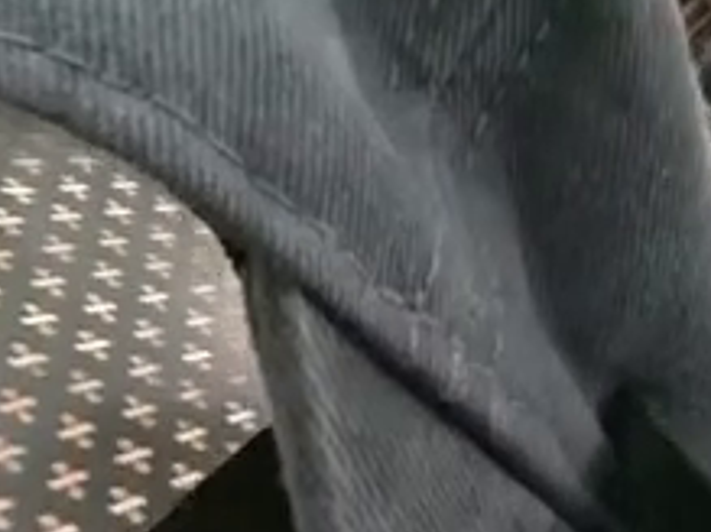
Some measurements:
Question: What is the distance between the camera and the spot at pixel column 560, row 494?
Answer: 0.093 metres

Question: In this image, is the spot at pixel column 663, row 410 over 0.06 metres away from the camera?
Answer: yes

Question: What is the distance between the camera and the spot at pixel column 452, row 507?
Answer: 0.086 metres

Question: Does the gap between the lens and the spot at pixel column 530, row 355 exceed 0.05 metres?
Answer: yes

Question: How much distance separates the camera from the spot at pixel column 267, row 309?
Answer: 0.080 metres

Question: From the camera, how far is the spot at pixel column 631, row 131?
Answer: 0.092 metres

